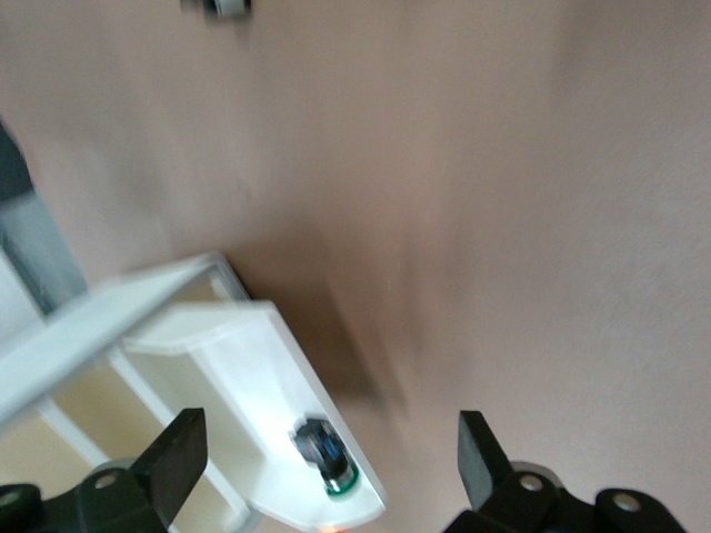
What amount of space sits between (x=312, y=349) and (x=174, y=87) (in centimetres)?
31.2

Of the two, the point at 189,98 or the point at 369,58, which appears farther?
the point at 189,98

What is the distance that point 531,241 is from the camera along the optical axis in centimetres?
29.1

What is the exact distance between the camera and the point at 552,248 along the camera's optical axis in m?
0.286

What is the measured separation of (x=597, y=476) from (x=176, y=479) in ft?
1.248

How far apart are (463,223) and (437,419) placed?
9.41 inches

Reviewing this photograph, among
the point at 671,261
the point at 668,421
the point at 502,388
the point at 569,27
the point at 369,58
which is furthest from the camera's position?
the point at 502,388

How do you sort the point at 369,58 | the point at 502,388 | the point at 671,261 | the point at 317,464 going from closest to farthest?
the point at 671,261 → the point at 369,58 → the point at 502,388 → the point at 317,464

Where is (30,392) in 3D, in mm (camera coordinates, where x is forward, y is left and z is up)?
(355, 273, -101)

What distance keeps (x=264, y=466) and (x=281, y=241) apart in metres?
0.301

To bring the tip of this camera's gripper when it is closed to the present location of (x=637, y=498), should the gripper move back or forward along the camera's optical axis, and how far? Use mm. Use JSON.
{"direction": "back", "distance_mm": 70}

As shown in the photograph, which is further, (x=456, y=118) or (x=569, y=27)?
(x=456, y=118)

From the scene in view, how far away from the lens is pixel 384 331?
1.392 feet

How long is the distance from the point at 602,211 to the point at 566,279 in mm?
55

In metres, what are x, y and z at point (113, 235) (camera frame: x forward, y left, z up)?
(0.644, 0.369, 0.053)

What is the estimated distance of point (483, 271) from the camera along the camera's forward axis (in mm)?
325

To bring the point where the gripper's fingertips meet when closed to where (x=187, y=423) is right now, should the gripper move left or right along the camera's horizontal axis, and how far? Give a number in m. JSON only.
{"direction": "left", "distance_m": 0.045}

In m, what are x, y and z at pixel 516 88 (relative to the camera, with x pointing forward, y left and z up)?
(0.246, -0.090, 0.105)

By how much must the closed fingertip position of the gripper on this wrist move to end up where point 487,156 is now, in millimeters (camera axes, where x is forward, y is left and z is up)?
(112, -93, 136)

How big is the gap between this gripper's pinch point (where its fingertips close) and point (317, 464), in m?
0.273

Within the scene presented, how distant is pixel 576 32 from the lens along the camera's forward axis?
21.7cm

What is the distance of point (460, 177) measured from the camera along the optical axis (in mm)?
294

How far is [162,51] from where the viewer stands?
0.384m

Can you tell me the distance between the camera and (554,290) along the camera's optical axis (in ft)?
0.987

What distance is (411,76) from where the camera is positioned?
275mm

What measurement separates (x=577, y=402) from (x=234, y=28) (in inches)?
15.67
